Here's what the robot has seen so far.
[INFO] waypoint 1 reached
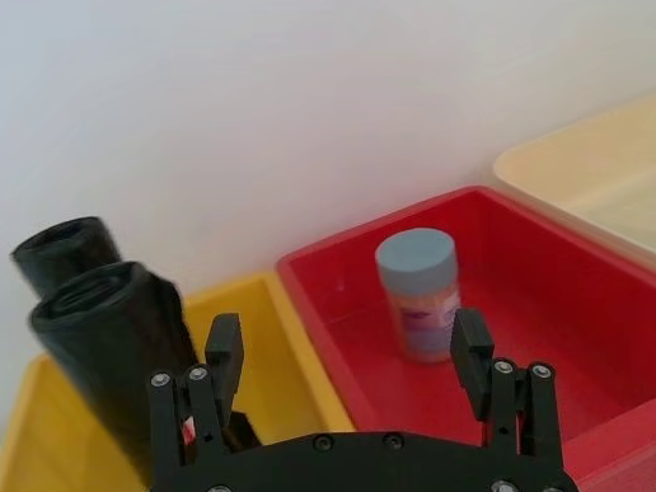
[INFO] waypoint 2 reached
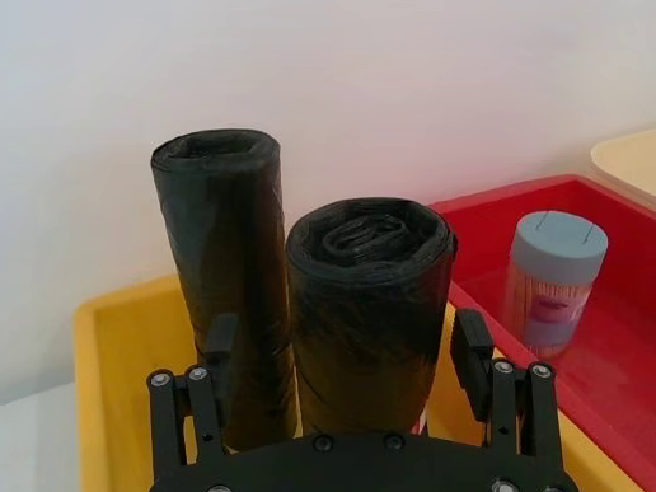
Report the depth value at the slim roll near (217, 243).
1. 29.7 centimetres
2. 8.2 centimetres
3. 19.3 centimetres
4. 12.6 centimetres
3.
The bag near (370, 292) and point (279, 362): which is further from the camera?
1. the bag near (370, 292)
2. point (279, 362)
2.
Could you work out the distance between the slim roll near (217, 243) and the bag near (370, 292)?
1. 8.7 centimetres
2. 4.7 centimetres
1.
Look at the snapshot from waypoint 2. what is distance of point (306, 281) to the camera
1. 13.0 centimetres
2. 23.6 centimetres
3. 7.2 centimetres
1.
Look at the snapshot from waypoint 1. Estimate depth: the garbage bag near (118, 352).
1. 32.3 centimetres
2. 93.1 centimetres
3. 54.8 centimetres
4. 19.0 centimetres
4.
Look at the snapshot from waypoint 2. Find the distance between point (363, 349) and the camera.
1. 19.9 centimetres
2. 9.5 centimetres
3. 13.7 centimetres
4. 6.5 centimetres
3.
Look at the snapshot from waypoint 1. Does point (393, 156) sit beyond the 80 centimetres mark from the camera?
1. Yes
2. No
2.
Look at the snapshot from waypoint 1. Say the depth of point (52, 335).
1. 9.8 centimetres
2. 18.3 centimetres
2.
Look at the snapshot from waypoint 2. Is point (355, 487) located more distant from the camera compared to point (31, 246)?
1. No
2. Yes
1.
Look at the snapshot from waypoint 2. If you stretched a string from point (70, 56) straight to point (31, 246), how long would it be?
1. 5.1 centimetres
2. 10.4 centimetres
2.
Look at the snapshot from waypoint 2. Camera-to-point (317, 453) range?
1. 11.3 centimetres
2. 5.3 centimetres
1.
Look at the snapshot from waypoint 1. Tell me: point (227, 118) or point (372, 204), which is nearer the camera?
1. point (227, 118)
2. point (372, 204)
1.
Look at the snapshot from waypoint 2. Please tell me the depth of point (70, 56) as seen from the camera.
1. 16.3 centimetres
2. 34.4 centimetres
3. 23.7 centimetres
3.
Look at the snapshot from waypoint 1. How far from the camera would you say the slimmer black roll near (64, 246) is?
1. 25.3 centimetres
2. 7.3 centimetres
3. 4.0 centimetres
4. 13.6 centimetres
1.
